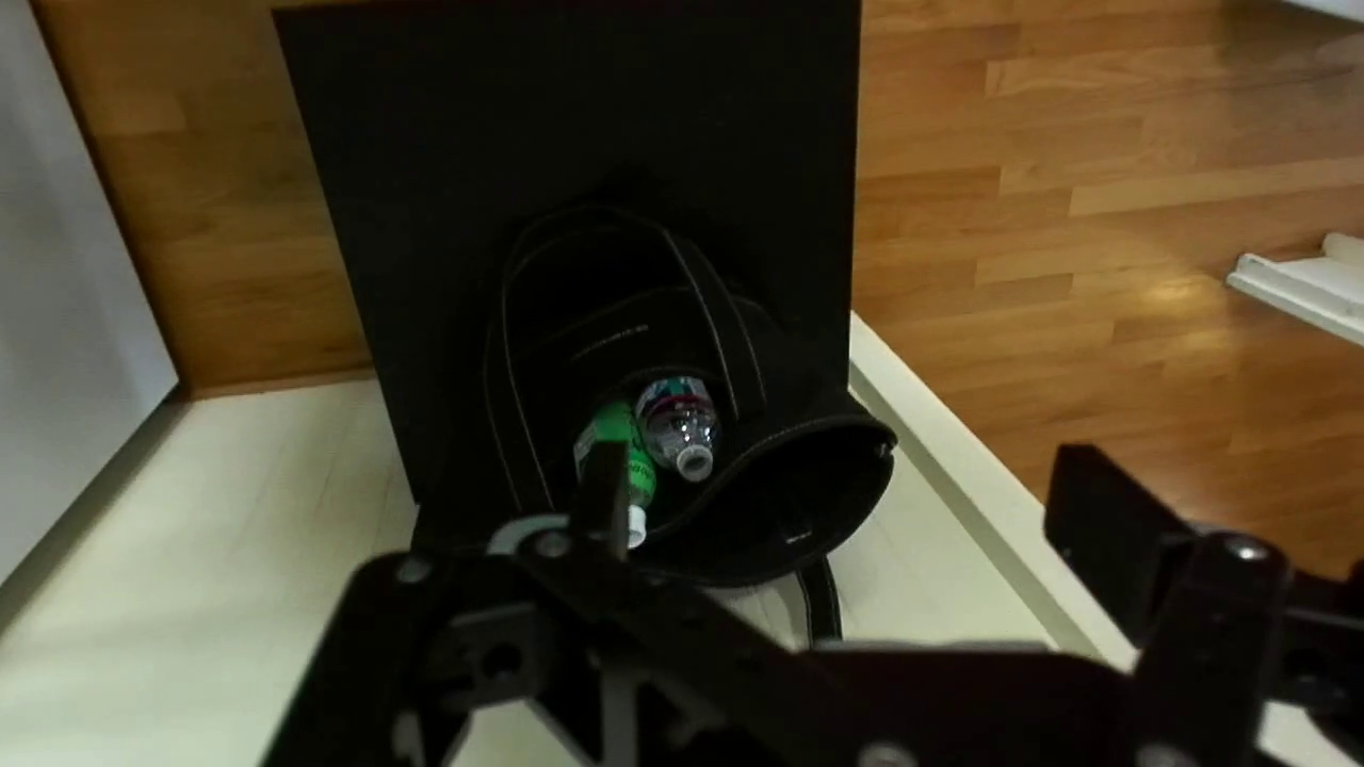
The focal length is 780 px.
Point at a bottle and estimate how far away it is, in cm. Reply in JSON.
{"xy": [675, 408], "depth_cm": 64.6}
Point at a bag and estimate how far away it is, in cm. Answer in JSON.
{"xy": [618, 312], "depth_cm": 81.6}
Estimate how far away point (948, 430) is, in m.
1.020
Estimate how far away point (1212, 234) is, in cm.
150.7
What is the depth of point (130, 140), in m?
1.118
